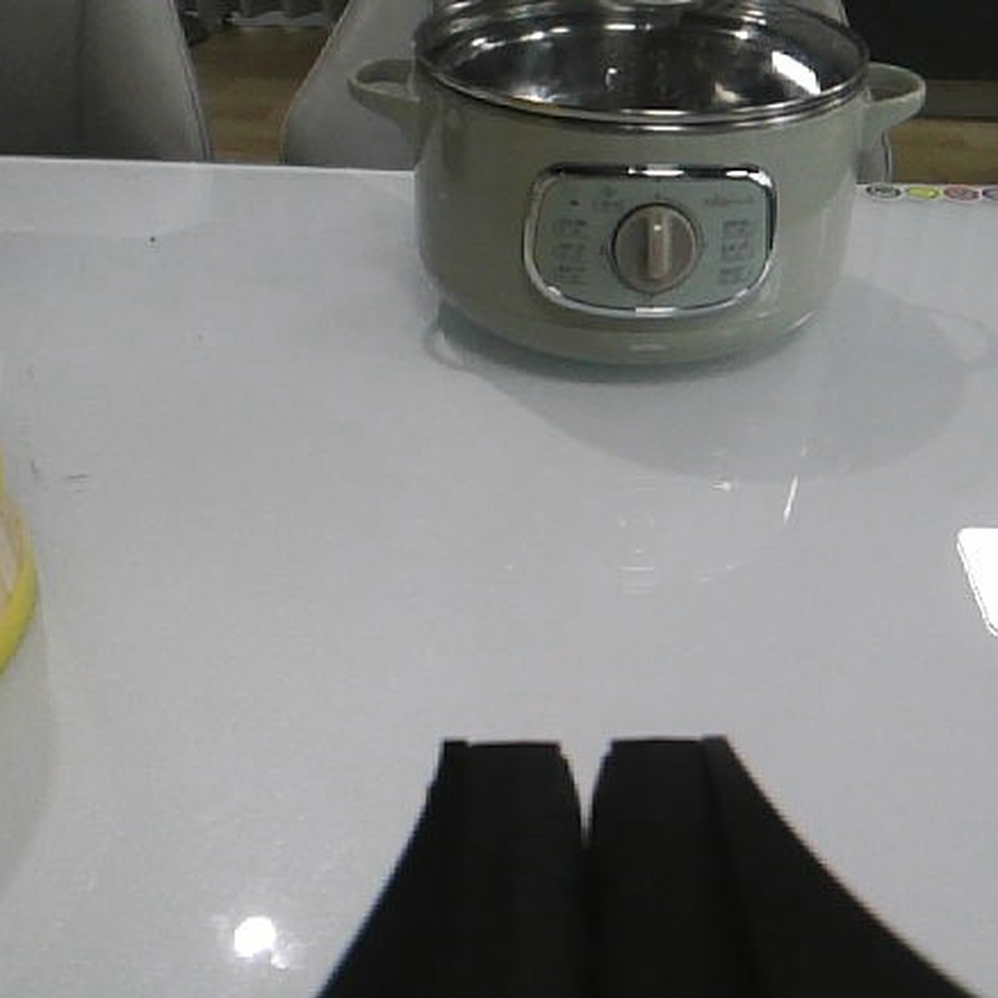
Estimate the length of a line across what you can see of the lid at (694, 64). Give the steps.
Actual size ~ 22.6 cm
Endpoints: (420, 64), (864, 64)
Size in the image = 864 - 420 = 444 px
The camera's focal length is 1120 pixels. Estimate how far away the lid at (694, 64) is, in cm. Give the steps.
Depth = focal length * actual size / size in the image = 1120 * 22.6 / 444 = 57.0 cm
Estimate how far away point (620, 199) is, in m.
0.52
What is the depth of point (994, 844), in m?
0.37
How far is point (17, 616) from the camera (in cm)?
42.9
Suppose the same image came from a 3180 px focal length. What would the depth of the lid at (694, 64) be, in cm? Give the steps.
Depth = focal length * actual size / size in the image = 3180 * 22.6 / 444 = 161.9 cm
